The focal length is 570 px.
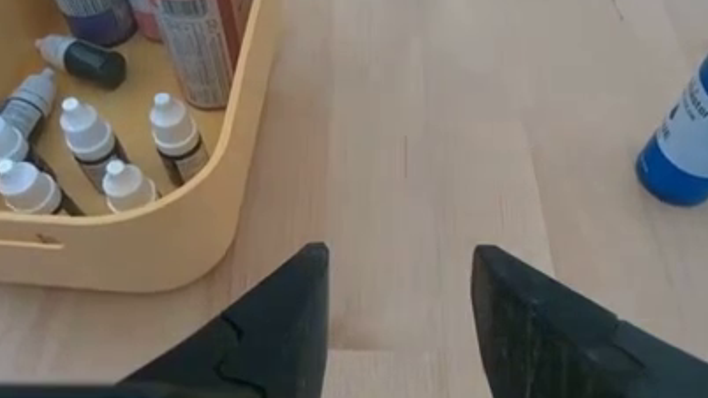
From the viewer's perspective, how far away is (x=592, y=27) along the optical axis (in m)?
0.307

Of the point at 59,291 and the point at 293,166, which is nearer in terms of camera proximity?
the point at 59,291

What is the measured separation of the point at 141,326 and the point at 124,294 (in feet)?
0.052

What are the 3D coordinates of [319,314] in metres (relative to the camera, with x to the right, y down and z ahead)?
(-0.005, 0.018, 0.089)

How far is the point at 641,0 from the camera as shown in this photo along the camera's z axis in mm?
319

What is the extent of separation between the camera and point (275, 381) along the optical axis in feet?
0.214

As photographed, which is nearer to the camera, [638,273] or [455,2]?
[638,273]

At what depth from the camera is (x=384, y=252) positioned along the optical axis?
0.233m

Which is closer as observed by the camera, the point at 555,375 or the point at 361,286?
the point at 555,375

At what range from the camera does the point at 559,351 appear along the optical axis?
0.233ft

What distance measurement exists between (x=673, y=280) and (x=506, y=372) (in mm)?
173

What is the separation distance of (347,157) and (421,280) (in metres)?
0.067

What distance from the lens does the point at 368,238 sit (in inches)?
9.32

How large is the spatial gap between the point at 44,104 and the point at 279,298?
0.227m

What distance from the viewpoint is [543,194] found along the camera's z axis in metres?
0.248

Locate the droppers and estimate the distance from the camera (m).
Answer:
(80, 152), 0.219 m

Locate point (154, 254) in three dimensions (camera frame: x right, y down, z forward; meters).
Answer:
(-0.062, 0.017, 0.179)

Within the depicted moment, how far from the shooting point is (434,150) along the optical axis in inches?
10.29
